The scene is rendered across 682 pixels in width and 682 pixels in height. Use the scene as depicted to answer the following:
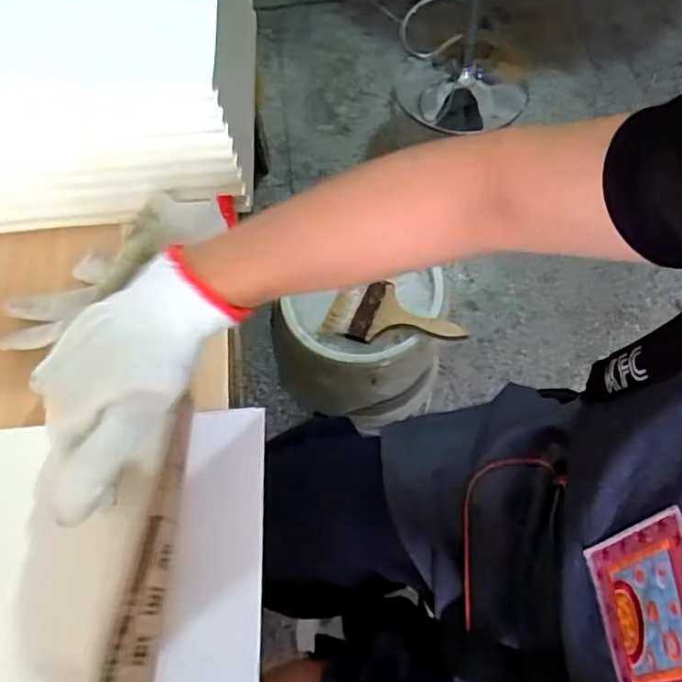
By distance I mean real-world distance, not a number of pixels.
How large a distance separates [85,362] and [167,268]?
2.69 inches

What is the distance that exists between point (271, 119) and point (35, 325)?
1.278m

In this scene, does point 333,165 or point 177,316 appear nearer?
point 177,316

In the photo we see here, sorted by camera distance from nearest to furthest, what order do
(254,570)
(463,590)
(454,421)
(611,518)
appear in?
(611,518) → (254,570) → (463,590) → (454,421)

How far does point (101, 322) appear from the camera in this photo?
34.2 centimetres

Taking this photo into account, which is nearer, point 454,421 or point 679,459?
point 679,459

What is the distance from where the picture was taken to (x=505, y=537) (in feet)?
1.628

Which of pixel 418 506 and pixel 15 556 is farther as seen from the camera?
pixel 418 506

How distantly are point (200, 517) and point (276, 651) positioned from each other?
2.194 ft

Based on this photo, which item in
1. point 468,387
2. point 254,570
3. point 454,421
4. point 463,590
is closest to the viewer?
point 254,570

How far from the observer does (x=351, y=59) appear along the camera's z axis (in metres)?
1.767

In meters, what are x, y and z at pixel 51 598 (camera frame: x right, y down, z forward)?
(-0.172, 0.154, 0.388)

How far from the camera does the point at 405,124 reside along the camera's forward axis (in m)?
1.636

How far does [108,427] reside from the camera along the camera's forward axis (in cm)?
31.8

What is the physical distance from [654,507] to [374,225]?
0.214m

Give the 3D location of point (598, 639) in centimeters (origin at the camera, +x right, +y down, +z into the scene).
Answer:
(14.3, 16.4, 32.5)

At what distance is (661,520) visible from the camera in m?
0.285

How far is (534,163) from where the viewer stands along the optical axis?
332mm

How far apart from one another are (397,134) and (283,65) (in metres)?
0.468

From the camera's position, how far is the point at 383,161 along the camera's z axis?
1.184 ft

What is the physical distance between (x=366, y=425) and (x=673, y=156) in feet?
2.663

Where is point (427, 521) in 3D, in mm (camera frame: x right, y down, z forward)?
(75, 149, 499)

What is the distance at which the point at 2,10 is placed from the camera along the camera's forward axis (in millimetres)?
596
